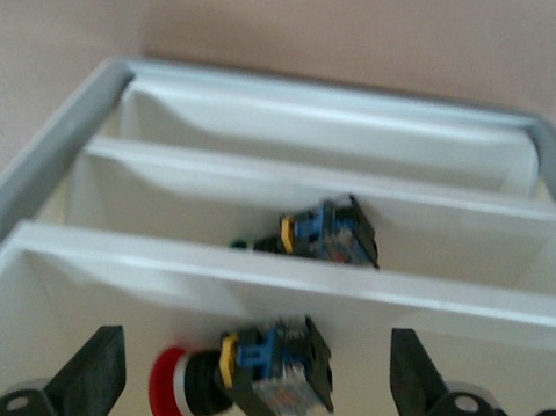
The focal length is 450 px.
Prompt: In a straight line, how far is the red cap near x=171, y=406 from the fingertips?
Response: 0.066 meters

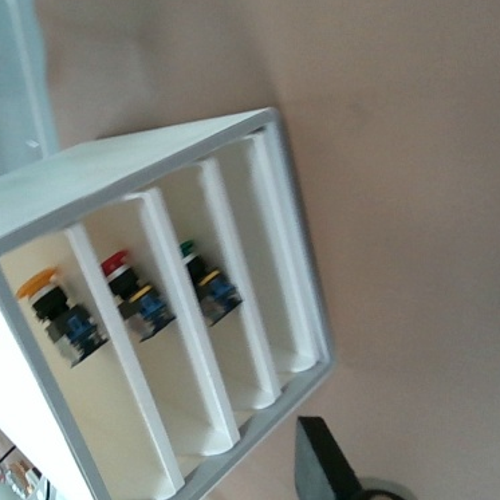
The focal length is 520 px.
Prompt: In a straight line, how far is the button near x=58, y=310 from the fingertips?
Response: 0.271 meters

